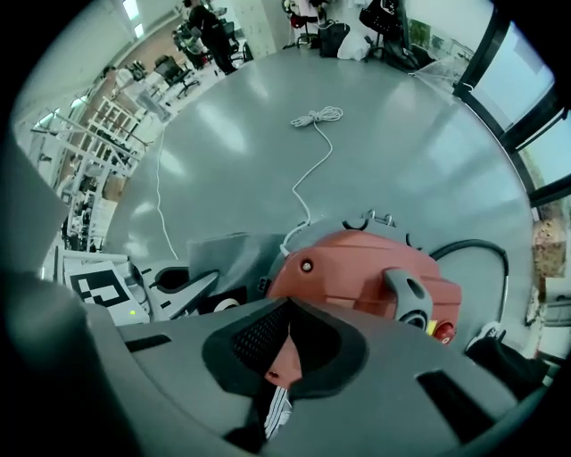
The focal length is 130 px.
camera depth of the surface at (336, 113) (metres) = 0.59
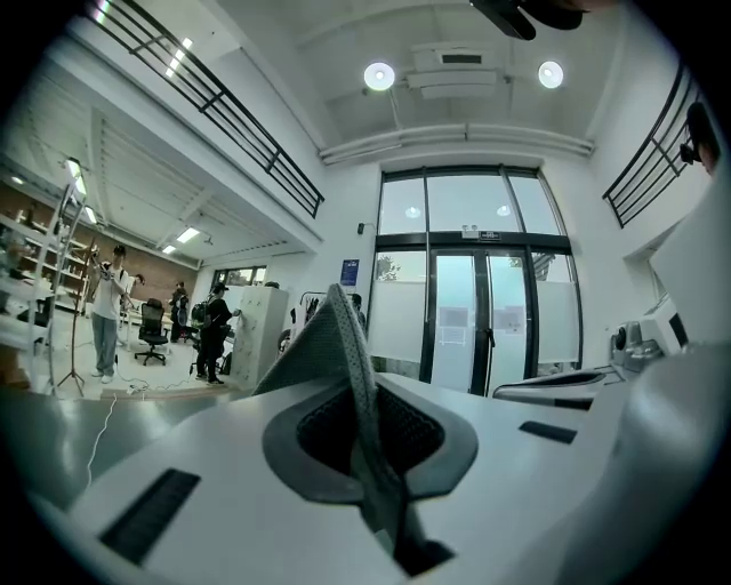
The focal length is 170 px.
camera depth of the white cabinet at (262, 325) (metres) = 2.55
